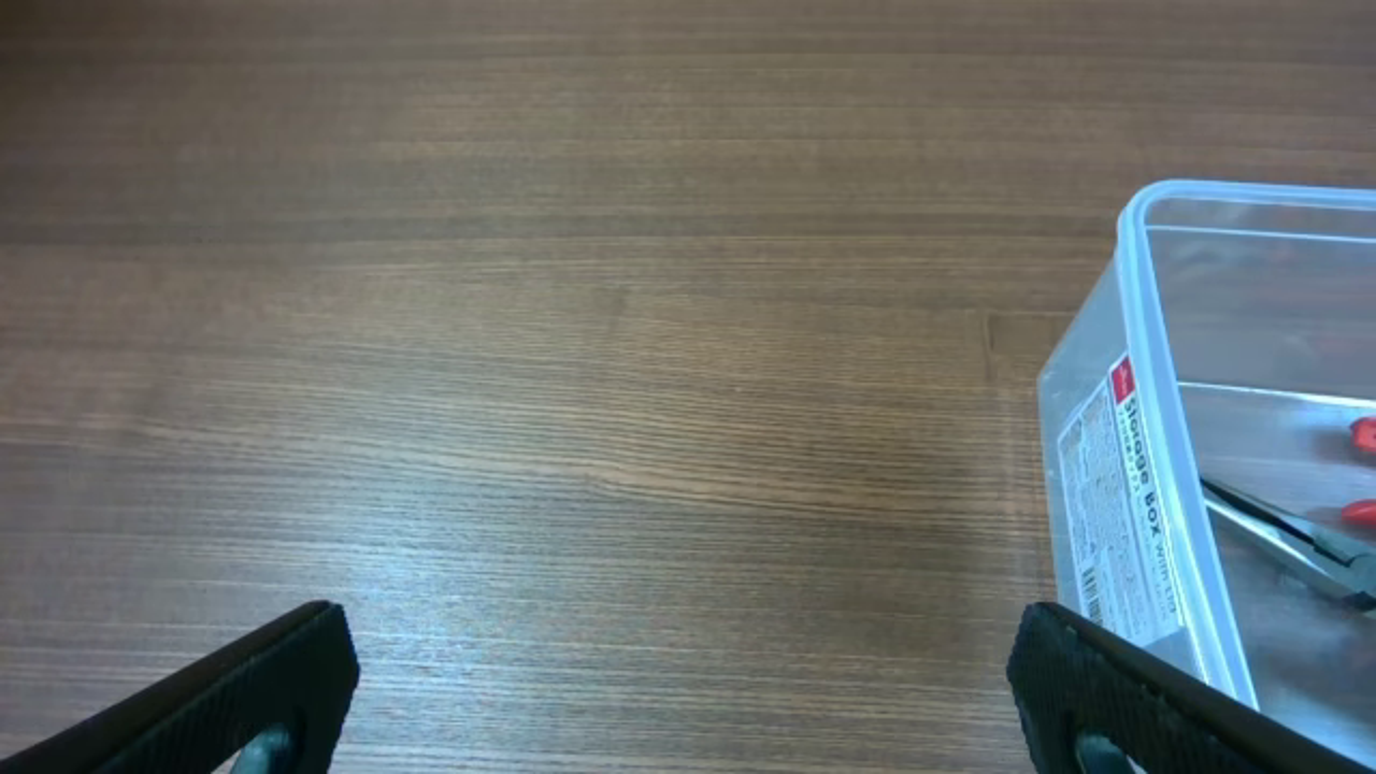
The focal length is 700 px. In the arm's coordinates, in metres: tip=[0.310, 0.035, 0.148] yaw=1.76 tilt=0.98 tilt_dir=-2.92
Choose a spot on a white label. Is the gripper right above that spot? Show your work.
White label: pixel (1121, 540)
Spot straight below the gripper: (707, 729)
Offset right in the image ≈ 0.120 m
Offset up in the image ≈ 0.044 m
Image right, in the arm's axes = (cos(yaw), sin(yaw)) = (cos(1.76), sin(1.76)) = (-0.188, 0.982)
Image up, in the arm's axes = (-sin(yaw), cos(yaw)) = (-0.982, -0.188)
Move = offset right × image right + offset up × image up = 0.120 × (-0.188, 0.982) + 0.044 × (-0.982, -0.188) = (-0.066, 0.110) m
Target = tip + move = (0.310, 0.035) + (-0.066, 0.110) = (0.244, 0.145) m
Distance to move = √((-0.066)² + 0.110²) = 0.128 m
Lined up (within 0.02 m)? 0.128 ≥ 0.02, so no
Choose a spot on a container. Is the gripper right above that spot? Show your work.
Container: pixel (1211, 368)
Spot straight below the gripper: (707, 729)
Offset right in the image ≈ 0.206 m
Offset up in the image ≈ 0.132 m
Image right, in the arm's axes = (cos(yaw), sin(yaw)) = (cos(1.76), sin(1.76)) = (-0.188, 0.982)
Image up, in the arm's axes = (-sin(yaw), cos(yaw)) = (-0.982, -0.188)
Move = offset right × image right + offset up × image up = 0.206 × (-0.188, 0.982) + 0.132 × (-0.982, -0.188) = (-0.168, 0.177) m
Target = tip + move = (0.310, 0.035) + (-0.168, 0.177) = (0.142, 0.212) m
Distance to move = √((-0.168)² + 0.177²) = 0.244 m
Lined up (within 0.02 m)? 0.244 ≥ 0.02, so no
